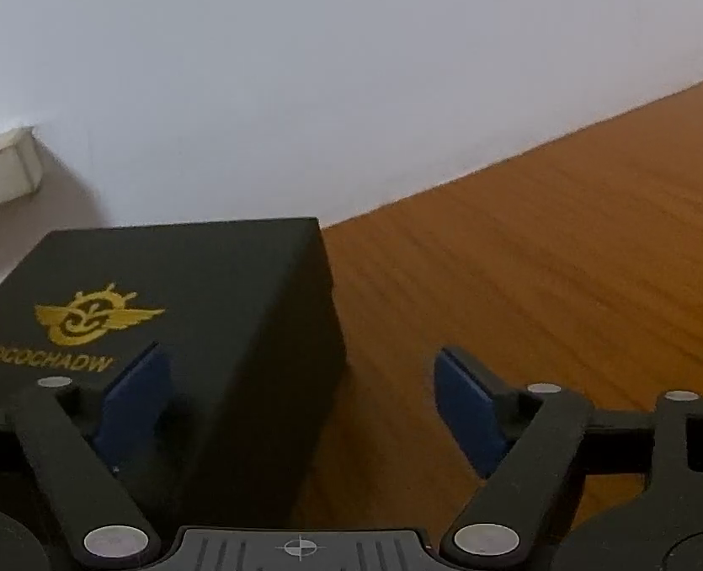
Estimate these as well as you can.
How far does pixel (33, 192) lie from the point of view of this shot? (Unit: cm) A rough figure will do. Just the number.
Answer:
31
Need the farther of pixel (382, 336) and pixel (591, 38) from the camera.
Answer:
pixel (591, 38)
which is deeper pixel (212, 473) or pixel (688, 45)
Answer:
pixel (688, 45)
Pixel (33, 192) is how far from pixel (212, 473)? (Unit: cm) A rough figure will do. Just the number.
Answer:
24
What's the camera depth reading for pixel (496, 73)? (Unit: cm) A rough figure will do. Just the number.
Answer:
38
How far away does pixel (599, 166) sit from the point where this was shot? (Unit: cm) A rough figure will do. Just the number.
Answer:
36
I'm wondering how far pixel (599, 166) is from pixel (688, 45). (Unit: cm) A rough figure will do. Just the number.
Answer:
19
